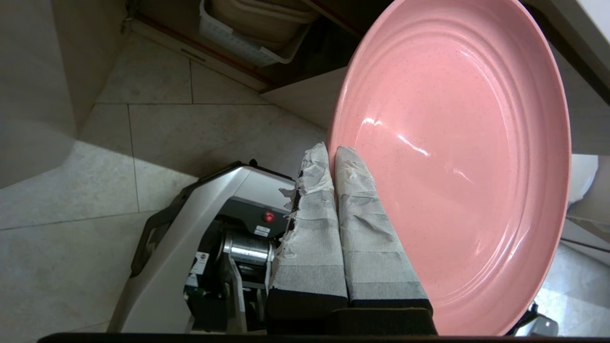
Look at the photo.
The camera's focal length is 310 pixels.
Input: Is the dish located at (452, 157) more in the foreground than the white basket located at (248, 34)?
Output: Yes
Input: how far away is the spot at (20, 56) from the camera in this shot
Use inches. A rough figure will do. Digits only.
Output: 14
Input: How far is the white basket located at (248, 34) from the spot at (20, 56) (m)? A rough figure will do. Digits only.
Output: 0.51
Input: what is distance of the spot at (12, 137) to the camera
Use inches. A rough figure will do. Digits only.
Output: 16
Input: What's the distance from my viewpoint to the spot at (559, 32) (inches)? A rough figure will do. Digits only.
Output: 12
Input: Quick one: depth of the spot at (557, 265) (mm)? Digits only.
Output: 2029
